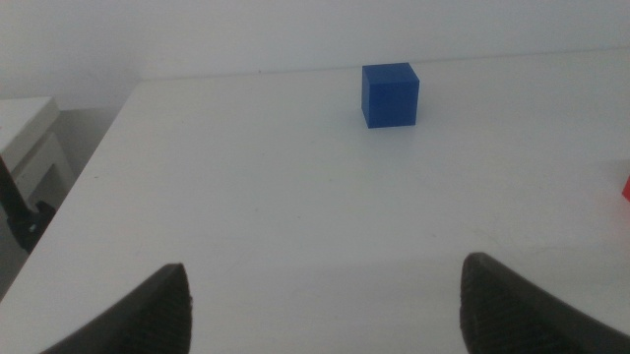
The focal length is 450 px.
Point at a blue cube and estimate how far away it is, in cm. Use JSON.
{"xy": [391, 94], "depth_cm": 44.3}
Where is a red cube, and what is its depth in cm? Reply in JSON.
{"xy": [627, 187], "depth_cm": 35.7}
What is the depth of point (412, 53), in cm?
60.9
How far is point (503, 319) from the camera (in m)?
0.095
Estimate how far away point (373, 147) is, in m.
0.442
